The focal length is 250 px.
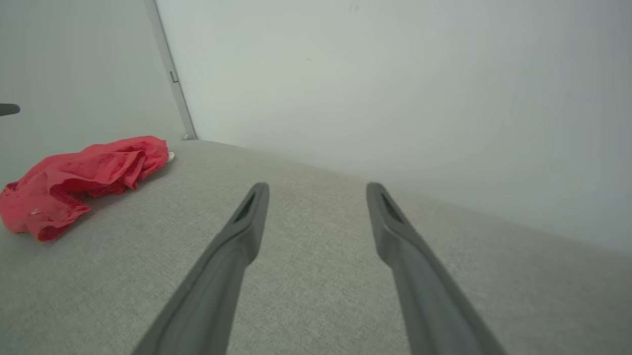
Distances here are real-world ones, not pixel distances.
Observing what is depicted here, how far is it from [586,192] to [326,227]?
1.417 feet

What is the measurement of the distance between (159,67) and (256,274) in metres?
0.840

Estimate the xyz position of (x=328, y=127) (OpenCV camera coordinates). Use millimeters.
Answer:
(31, -121, 591)

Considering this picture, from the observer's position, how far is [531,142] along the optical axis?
0.391m

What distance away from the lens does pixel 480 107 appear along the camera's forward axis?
0.410m

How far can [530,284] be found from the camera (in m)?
0.222

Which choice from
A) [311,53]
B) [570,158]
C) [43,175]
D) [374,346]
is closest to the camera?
[374,346]

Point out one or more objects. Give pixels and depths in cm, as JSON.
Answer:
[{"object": "pale walls", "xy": [397, 71], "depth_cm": 45.6}]

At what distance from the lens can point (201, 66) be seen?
0.751 m

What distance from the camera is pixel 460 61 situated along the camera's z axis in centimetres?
39.6

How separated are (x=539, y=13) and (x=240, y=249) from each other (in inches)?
19.10

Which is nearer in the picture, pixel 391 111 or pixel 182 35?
pixel 391 111

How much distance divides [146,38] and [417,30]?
30.65 inches

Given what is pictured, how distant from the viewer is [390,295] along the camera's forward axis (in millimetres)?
215

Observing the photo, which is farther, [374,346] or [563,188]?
[563,188]

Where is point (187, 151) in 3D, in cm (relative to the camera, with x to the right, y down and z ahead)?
(-27.5, -5.7, 52.2)

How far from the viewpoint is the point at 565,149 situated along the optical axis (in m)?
0.370

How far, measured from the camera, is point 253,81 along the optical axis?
66.0 cm
